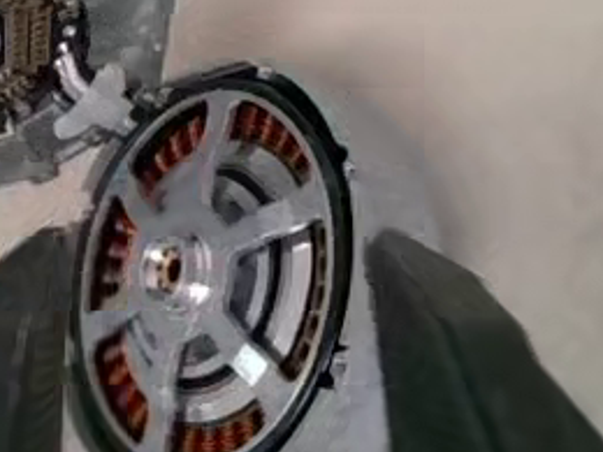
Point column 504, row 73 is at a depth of 18.3 cm.
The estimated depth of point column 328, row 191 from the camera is 16.9 cm.
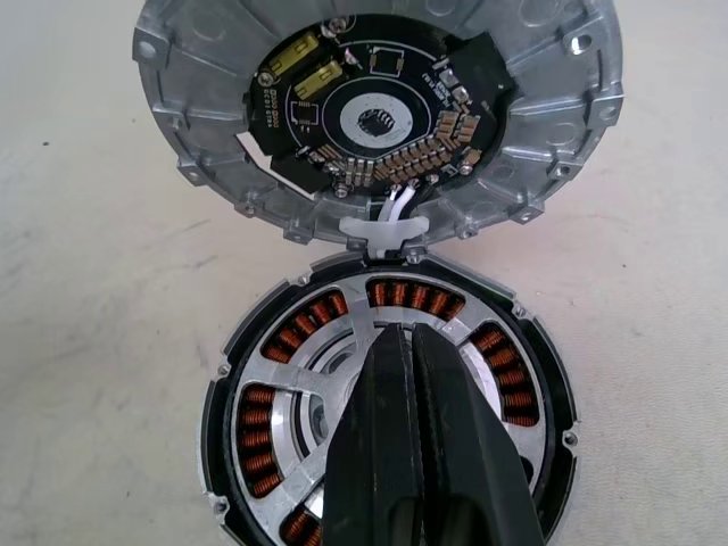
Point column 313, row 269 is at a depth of 12.4 cm.
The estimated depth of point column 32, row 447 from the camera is 14.2 cm.
